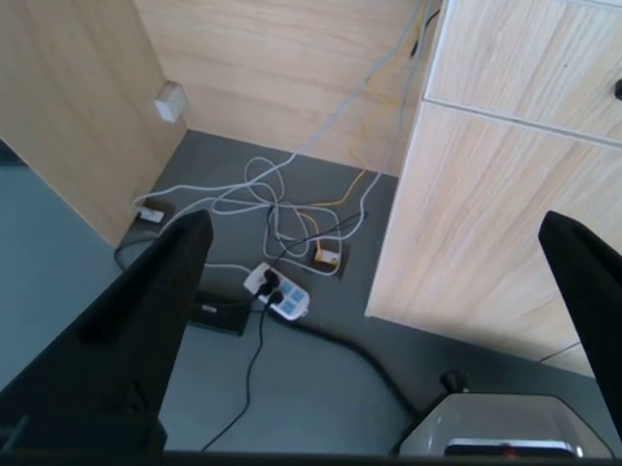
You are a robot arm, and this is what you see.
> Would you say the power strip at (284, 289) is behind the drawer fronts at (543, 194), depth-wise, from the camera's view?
Yes
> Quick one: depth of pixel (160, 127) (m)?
1.208 meters
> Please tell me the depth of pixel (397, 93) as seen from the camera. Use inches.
38.5 inches
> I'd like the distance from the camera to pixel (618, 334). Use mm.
88 millimeters
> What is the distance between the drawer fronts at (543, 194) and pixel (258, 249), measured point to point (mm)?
785 millimeters
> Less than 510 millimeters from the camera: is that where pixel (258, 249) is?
No
